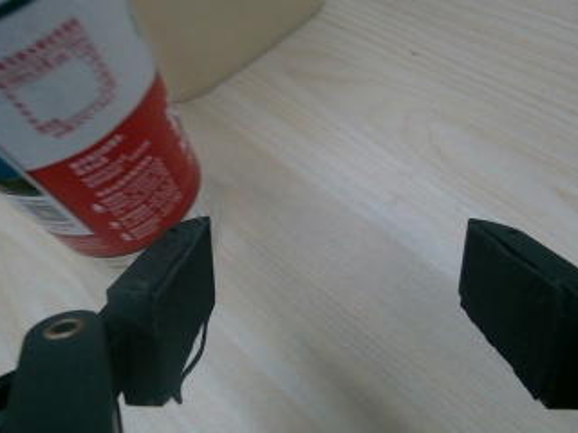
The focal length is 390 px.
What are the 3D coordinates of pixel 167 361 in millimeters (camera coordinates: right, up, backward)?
(-21, -26, -70)

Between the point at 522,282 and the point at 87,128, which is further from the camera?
the point at 87,128

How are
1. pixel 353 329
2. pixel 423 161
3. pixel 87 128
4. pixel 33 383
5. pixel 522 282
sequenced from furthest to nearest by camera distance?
pixel 423 161
pixel 353 329
pixel 87 128
pixel 522 282
pixel 33 383

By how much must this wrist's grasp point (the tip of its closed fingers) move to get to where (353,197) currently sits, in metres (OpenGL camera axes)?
(0.019, 0.016, -0.080)

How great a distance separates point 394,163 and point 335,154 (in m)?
0.031

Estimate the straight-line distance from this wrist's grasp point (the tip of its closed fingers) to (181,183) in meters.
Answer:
0.065

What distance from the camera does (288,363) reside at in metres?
0.158

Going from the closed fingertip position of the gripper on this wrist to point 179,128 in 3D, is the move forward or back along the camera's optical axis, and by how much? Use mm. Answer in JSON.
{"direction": "forward", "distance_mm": 32}

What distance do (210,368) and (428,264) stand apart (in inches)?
4.05

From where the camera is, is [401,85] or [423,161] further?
[401,85]

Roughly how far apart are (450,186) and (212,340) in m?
0.132

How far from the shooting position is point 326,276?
0.571 feet

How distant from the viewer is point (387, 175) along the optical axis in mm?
196

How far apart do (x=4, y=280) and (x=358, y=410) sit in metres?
0.174

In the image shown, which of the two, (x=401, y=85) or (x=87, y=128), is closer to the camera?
(x=87, y=128)

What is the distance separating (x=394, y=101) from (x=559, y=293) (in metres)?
0.173

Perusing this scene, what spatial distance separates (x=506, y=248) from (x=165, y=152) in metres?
0.105

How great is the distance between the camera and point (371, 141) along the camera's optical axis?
20.7cm

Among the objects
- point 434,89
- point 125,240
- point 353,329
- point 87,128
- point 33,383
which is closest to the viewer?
point 33,383

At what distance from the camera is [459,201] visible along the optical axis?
0.184 meters

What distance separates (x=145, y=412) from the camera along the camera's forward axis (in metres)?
0.156

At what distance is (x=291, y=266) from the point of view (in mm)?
178

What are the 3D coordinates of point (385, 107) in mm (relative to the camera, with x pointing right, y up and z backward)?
(54, 61, -218)

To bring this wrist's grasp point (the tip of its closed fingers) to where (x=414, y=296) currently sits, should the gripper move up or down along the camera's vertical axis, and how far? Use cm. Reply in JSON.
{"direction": "down", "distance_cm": 2.8}

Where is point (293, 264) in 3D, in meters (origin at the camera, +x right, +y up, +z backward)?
(0.002, -0.022, -0.179)

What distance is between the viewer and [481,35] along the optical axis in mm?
238

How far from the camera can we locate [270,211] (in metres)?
0.193
